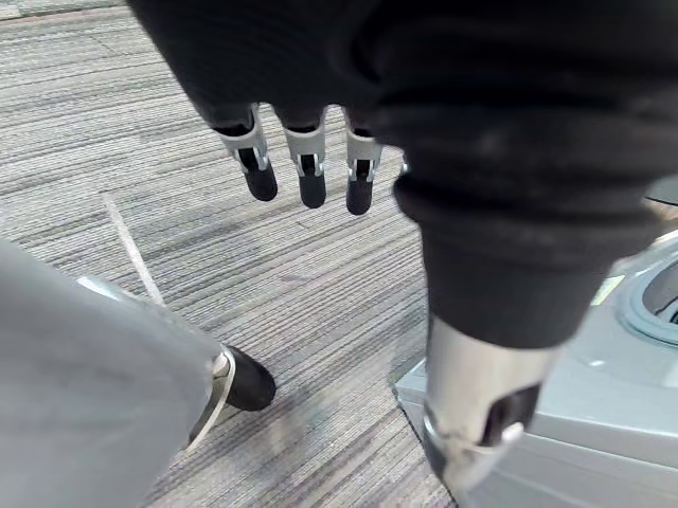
<question>i need the depth for the spot at pixel (5, 421)
Give it in inches. Roughly is fine. Tell me briefly.</question>
<answer>4 in or so.</answer>
<question>Now determine: the spot at pixel (280, 237) or the grey washing machine at (604, 423), which is farther from the camera? Tell me briefly.</question>
<answer>Looks like the spot at pixel (280, 237).</answer>
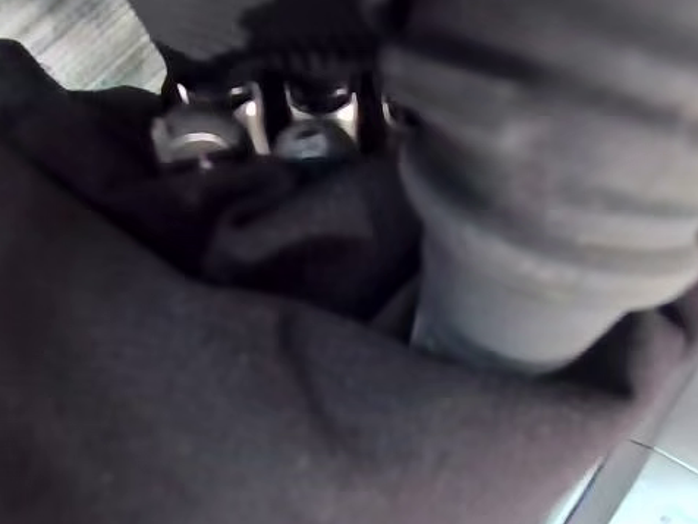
<question>i need the depth for the spot at pixel (257, 464)
Give it in inches. Roughly is fine. Tell me briefly.</question>
<answer>2 in or so.</answer>
